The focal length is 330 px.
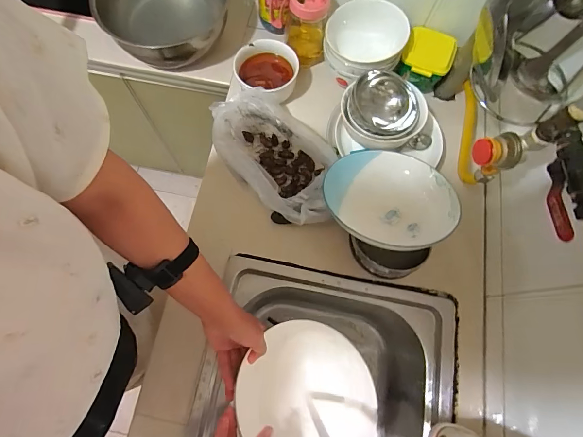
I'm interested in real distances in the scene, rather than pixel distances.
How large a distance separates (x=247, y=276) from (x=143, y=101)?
577 millimetres

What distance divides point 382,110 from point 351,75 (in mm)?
92

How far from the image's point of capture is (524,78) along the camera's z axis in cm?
41.9

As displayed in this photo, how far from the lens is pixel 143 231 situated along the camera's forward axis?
1.276 ft

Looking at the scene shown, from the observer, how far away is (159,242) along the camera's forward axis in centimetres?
40.6

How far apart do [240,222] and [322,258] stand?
0.184 m

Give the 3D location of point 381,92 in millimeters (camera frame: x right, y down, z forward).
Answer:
(163, -230, 609)

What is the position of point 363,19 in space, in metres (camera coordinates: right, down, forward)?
(0.139, -0.388, 0.646)

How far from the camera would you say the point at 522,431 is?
1.578ft

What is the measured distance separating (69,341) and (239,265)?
0.326 m

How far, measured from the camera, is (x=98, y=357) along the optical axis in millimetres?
320

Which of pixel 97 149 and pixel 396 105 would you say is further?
pixel 396 105

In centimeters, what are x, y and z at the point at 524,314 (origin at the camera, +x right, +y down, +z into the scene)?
(34.2, 14.1, 51.0)

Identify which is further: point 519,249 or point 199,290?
point 519,249

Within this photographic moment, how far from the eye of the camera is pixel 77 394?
30.4 cm

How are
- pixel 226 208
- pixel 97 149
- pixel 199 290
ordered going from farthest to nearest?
pixel 226 208
pixel 199 290
pixel 97 149

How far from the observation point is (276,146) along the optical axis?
0.654 m

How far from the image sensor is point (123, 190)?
1.171 ft

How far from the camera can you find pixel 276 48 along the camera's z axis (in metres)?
0.660

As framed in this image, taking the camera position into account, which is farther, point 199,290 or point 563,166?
point 199,290

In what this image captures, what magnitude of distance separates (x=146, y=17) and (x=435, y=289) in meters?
0.780

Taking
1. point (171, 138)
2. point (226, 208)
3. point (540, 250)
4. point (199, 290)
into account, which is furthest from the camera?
point (171, 138)

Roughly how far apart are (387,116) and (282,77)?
246 millimetres
